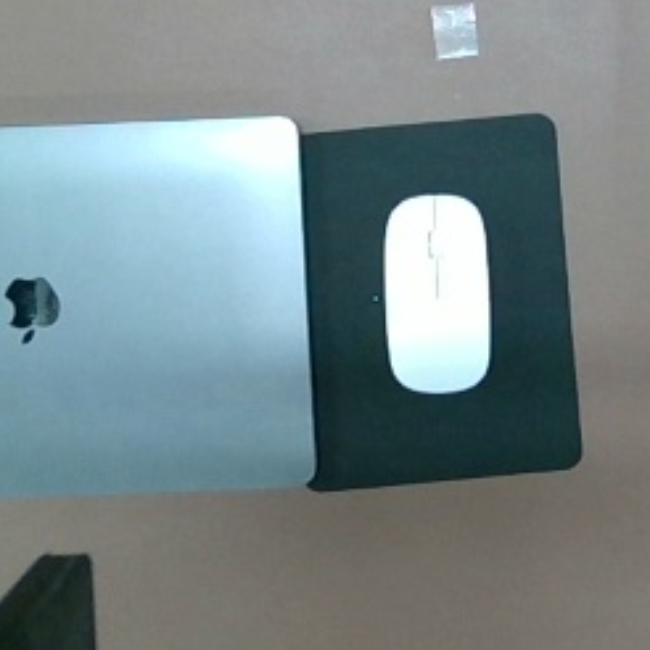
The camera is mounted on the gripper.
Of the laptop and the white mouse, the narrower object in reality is the white mouse.
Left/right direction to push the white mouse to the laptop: left.
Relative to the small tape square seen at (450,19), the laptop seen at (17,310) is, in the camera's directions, 243 mm left, 164 mm down and 10 mm back.
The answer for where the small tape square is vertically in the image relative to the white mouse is up.
